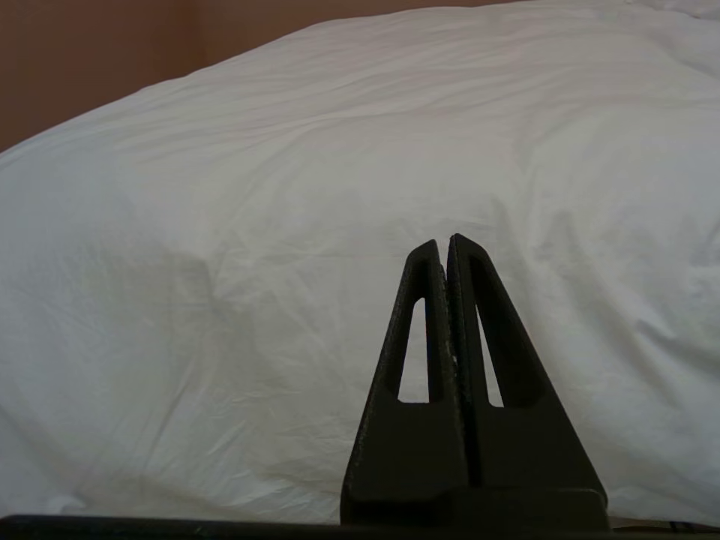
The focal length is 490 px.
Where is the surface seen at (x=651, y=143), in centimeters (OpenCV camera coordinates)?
(29.4, -12.8, 46.8)

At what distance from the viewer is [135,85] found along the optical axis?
83.94 inches

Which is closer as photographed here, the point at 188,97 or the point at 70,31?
the point at 188,97

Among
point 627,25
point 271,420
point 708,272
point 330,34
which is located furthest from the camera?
point 330,34

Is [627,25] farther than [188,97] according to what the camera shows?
Yes

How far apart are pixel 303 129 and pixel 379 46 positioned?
59.8cm

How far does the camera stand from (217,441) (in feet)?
1.718

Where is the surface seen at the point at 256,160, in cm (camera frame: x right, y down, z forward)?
(-11.2, -12.1, 55.2)

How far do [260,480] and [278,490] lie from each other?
0.023 m

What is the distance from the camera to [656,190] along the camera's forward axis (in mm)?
436

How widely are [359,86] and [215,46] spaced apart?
2.257 meters

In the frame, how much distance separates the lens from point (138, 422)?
51.5cm

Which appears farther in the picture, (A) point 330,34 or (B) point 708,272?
(A) point 330,34

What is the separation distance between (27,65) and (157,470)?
159.4cm

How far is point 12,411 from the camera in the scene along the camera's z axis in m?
0.523

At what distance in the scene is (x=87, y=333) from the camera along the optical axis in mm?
518

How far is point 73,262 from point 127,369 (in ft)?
0.402

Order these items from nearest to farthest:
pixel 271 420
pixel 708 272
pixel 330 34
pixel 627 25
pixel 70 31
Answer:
pixel 708 272
pixel 271 420
pixel 627 25
pixel 330 34
pixel 70 31

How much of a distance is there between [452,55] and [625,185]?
1.894ft

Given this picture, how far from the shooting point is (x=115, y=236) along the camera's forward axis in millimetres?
515

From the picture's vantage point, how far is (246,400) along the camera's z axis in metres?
0.508

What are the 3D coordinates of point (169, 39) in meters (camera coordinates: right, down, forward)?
(-0.896, -1.093, 2.401)

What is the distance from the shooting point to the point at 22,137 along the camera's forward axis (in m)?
1.575
